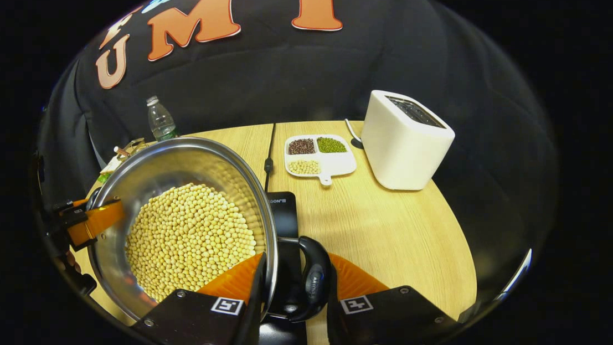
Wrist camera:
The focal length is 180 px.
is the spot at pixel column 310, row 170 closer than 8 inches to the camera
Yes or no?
no
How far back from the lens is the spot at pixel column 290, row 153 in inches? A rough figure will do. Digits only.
18
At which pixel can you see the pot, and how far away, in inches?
column 184, row 234, 7 inches
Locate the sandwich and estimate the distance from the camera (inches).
not visible
